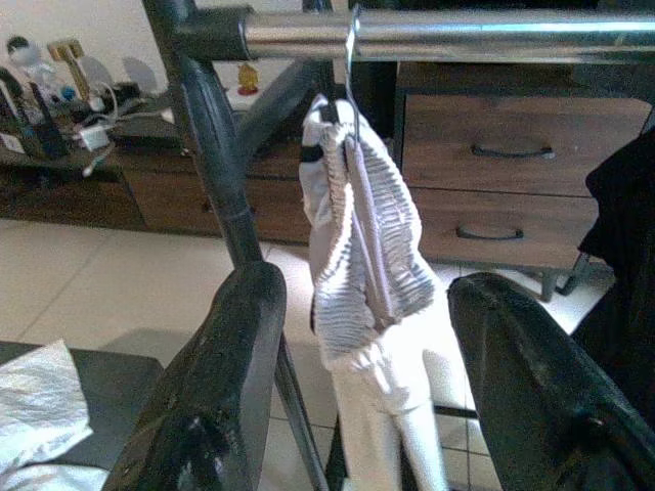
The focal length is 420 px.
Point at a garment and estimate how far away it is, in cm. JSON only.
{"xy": [374, 360], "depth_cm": 26.8}
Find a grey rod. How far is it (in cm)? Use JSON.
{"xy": [469, 36], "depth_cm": 17.6}
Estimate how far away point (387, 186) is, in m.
0.285
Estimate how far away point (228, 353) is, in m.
0.066
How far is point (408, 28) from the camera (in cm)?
17.9
